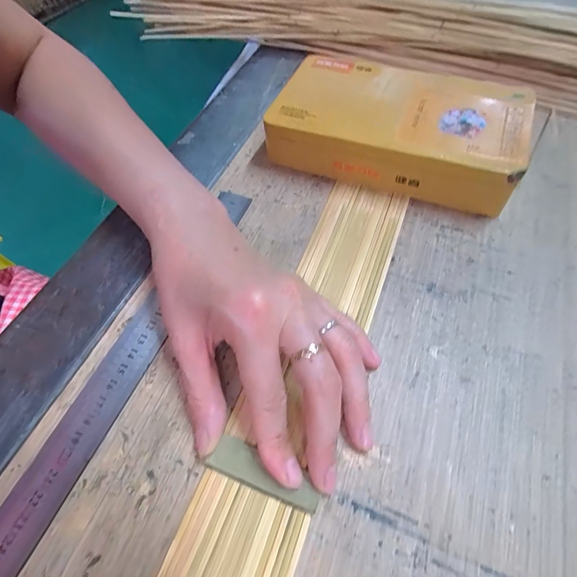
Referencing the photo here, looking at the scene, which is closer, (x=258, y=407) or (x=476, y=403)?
(x=258, y=407)

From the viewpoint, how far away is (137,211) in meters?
0.224

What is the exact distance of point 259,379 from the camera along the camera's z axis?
16.4cm

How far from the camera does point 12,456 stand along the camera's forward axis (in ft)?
0.611

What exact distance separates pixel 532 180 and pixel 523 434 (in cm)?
18.9

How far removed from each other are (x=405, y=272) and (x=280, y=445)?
133mm

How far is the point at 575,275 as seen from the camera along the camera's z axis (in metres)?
0.228

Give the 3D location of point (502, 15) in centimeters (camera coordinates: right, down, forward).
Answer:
(18.9, -24.1, 32.3)

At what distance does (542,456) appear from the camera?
0.580 ft

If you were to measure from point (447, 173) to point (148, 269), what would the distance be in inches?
8.32

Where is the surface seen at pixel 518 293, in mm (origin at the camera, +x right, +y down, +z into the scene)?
(141, 3, 224)

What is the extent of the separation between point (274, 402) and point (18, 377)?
0.499ft

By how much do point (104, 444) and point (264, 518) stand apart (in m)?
0.091

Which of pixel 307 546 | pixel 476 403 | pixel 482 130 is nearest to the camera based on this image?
pixel 307 546

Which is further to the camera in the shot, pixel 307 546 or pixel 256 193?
pixel 256 193

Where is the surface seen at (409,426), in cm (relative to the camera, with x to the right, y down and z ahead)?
(6.2, 7.1, 18.7)

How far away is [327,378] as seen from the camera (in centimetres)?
16.1

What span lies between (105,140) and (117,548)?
0.232m

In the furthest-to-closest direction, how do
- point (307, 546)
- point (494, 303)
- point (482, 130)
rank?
point (482, 130)
point (494, 303)
point (307, 546)

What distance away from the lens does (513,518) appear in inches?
6.41

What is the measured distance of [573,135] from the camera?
0.302 metres

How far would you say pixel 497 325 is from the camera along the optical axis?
0.702 feet

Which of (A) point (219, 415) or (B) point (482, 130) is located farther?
(B) point (482, 130)
